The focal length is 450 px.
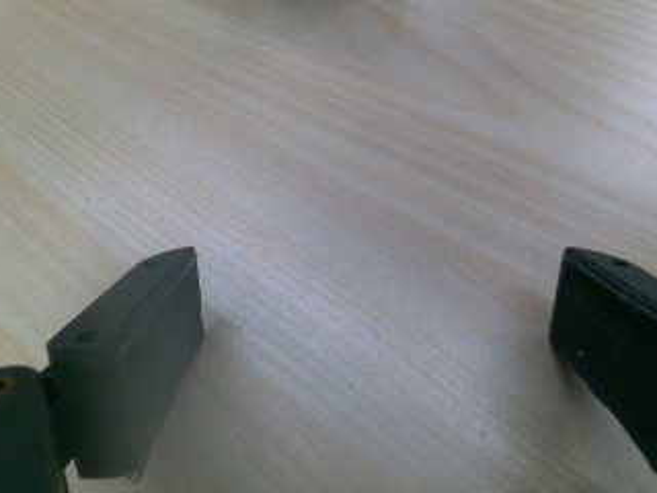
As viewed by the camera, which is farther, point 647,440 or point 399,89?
point 399,89

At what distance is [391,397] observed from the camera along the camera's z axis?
9.9 cm

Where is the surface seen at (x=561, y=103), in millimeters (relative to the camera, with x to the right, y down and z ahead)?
(73, -45, 139)

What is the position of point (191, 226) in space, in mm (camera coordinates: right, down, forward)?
(-37, -5, 121)

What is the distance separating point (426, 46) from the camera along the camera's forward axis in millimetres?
152

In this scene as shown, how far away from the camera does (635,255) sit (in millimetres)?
114

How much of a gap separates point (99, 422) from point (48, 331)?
60 mm

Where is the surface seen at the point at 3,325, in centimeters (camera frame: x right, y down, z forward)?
(-8.0, 1.9, 11.0)

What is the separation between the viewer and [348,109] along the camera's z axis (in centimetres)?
13.9

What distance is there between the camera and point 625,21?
0.156 metres

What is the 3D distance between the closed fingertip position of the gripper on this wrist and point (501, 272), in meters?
0.033

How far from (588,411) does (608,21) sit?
5.44 inches

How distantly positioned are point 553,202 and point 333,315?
68mm

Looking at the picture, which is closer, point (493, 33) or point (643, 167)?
point (643, 167)

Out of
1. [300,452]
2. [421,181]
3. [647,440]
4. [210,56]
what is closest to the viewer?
[647,440]

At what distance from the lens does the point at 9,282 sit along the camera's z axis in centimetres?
11.5

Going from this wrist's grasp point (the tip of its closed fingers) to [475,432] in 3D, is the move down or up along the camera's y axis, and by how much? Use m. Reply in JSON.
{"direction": "down", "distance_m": 0.034}

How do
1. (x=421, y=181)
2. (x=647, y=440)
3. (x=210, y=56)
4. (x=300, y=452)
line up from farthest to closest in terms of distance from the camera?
(x=210, y=56) → (x=421, y=181) → (x=300, y=452) → (x=647, y=440)

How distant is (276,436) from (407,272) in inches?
1.95

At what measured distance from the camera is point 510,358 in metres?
0.103

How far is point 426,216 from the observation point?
0.120m

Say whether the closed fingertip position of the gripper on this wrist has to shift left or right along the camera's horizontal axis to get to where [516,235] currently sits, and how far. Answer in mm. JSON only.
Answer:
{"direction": "right", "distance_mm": 39}

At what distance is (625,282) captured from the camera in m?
0.072

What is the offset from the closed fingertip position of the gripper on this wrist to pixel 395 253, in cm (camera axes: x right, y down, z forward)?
(0.7, -0.5, 0.4)

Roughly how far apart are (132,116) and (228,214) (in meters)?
0.051

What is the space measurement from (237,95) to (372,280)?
0.251ft
